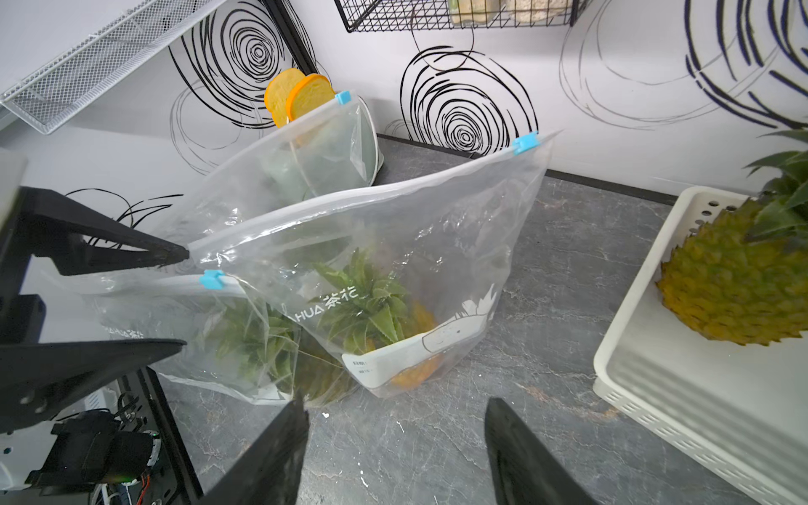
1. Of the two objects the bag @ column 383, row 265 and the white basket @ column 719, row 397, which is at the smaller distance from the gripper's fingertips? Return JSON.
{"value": "bag"}
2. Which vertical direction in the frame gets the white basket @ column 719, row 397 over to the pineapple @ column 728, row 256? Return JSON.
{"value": "up"}
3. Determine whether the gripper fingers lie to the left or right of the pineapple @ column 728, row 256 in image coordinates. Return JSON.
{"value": "left"}
